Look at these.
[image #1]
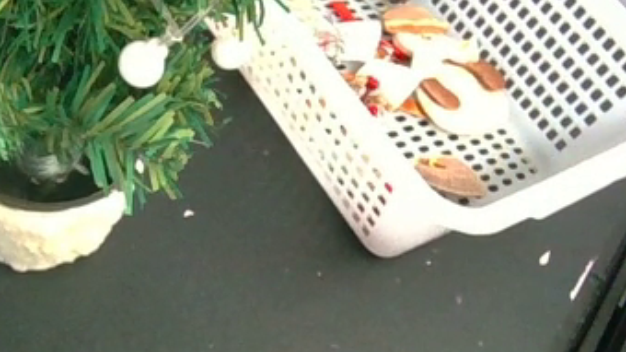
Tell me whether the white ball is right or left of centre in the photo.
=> left
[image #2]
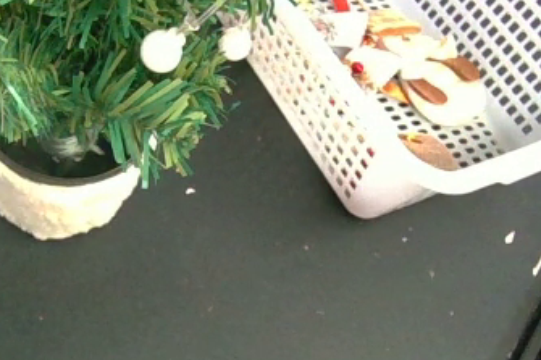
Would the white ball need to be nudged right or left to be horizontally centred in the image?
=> right
